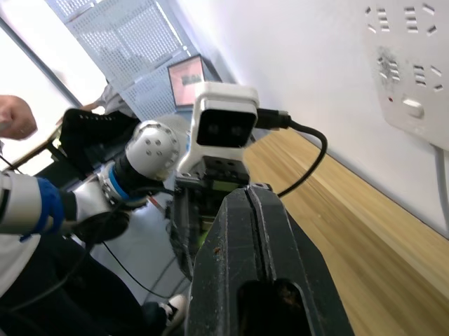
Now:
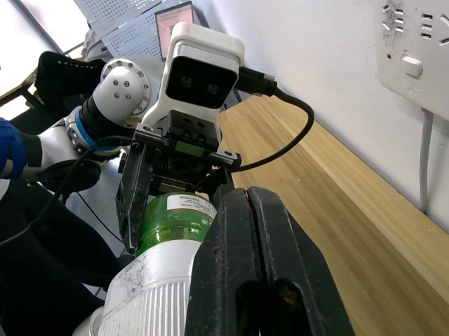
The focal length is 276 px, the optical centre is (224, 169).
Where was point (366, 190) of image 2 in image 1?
[389, 223]
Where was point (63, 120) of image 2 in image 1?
[97, 176]
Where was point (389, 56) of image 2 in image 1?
[390, 99]
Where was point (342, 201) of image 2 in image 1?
[366, 235]
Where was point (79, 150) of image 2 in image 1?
[113, 202]
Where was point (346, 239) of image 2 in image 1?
[375, 275]
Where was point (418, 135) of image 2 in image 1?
[432, 166]
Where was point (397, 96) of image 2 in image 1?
[405, 131]
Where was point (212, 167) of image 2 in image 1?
hidden
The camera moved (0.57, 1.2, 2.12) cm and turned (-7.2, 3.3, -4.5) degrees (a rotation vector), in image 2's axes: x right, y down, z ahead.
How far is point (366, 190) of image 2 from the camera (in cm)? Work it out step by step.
Same point in image 1: (389, 223)
Lens distortion: small
With the camera's turn undone = (389, 223) rotated by (7.2, -3.3, 4.5) degrees = (362, 198)
Shift in y = 198 - 190 = 8 px, too small to triangulate
Estimated depth ≈ 35.9 cm
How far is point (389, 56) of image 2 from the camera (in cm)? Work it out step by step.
Same point in image 1: (390, 99)
Lens distortion: small
With the camera's turn undone = (390, 99) rotated by (7.2, -3.3, 4.5) degrees = (381, 77)
Shift in y = 77 - 56 = 21 px
Pixels from centre = 77 - 169 = -92 px
Depth = (focal length × move down - pixels from centre × move ahead) / shift = (276 × 1.2 - (-92) × 2.12) / 21 = (331.2 - (-195.04)) / 21 = 526.24 / 21 = 25.1 cm
